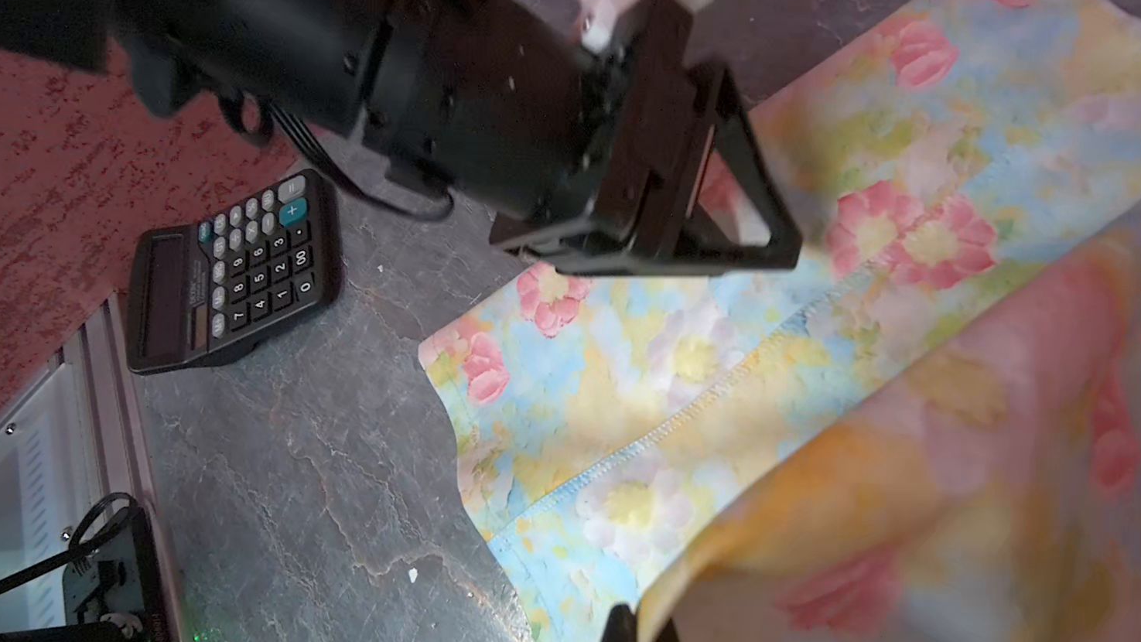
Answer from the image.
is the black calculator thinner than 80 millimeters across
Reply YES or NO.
NO.
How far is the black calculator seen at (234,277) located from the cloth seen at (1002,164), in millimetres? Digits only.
474
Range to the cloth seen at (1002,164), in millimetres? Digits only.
222
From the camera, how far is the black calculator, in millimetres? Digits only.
378
